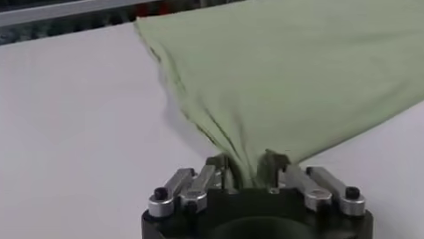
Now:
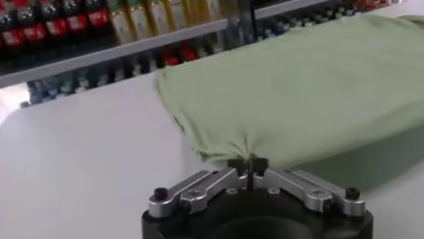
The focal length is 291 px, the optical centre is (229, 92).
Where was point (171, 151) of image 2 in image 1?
[141, 120]
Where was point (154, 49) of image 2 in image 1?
[130, 7]
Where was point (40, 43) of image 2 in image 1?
out of view
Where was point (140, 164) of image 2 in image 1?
[96, 135]
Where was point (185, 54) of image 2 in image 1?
hidden
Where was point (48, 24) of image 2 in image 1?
out of view
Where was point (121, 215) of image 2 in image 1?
[62, 206]
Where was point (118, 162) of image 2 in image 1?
[66, 130]
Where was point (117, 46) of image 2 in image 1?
out of view
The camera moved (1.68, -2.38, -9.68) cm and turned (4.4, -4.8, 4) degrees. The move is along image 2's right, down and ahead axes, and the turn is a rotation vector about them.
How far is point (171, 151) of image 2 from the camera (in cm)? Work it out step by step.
Same point in image 1: (141, 120)
Lens distortion: small
Without the rotation = (141, 120) rotated by (-4.4, 4.8, -4) degrees = (169, 147)
Disparity in y = 147 - 151 = -4 px, too small to triangulate
Depth by eye ≈ 39.9 cm
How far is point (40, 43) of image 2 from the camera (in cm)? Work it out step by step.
Same point in image 1: out of view, so can't triangulate
Depth by eye ≈ 101.2 cm
